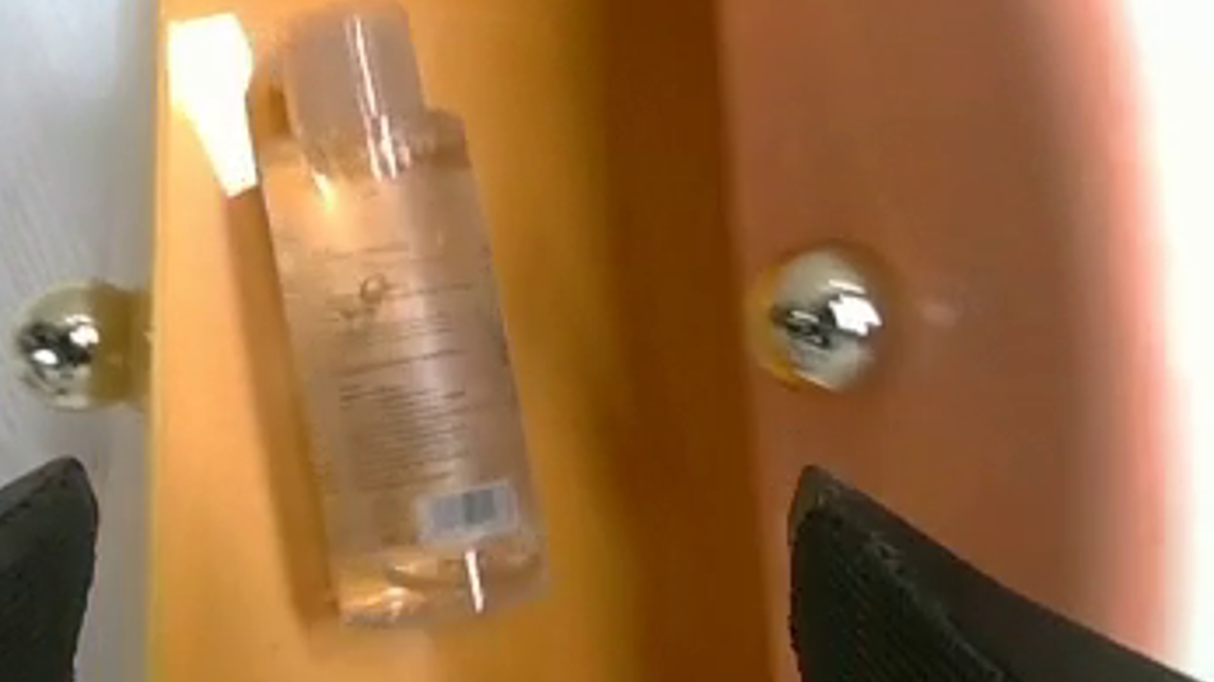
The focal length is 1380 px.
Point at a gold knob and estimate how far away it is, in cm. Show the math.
Pixel: (85, 337)
Edge pixels: (80, 281), (80, 407)
Size in pixels = 407 - 281 = 126 px
Actual size ≈ 2.1 cm
Depth = focal length * actual size / size in pixels = 1380 * 2.1 / 126 = 23.0 cm
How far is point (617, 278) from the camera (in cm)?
30.1
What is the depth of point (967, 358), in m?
0.19
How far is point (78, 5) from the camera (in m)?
0.38
